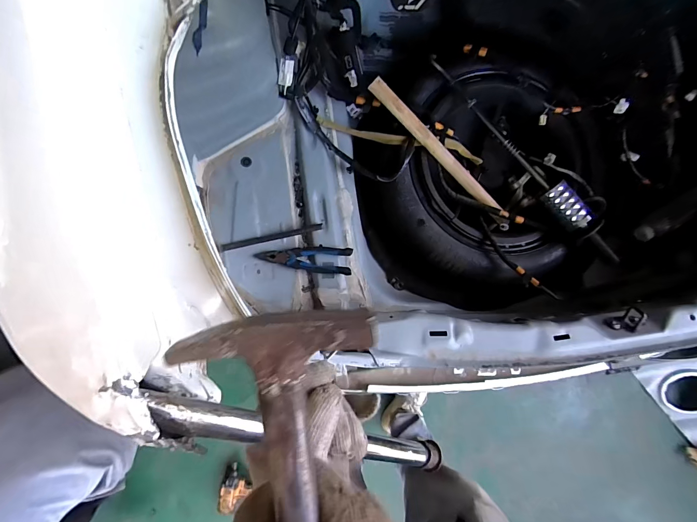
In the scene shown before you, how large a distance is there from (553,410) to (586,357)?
89.7cm

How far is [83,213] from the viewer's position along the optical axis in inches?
7.45

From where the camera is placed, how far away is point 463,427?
1.246 meters

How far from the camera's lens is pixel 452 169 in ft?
2.534

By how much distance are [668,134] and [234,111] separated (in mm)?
1150

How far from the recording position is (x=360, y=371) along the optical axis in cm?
71.5

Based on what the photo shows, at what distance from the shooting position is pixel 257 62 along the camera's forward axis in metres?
0.580

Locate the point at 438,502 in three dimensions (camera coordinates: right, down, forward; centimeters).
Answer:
(16.6, 44.7, 62.2)

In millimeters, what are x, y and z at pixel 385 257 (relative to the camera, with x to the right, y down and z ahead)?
(88, -9, 808)

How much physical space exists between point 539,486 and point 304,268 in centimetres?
127.8

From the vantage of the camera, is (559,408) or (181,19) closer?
(181,19)

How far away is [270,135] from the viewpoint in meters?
0.735

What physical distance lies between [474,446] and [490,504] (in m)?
0.736

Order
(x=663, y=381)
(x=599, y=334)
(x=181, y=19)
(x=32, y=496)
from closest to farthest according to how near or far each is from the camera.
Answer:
(x=181, y=19) → (x=599, y=334) → (x=32, y=496) → (x=663, y=381)

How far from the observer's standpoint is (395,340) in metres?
0.500

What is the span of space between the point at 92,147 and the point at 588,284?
884 mm

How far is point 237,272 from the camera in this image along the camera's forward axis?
0.703 m

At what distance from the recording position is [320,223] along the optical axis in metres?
0.713

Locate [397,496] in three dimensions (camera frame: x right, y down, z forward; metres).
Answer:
(0.122, 0.589, 0.839)

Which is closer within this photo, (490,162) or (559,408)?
(490,162)

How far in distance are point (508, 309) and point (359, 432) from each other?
0.605m

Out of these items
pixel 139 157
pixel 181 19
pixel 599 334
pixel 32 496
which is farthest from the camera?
pixel 32 496

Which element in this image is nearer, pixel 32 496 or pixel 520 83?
pixel 32 496
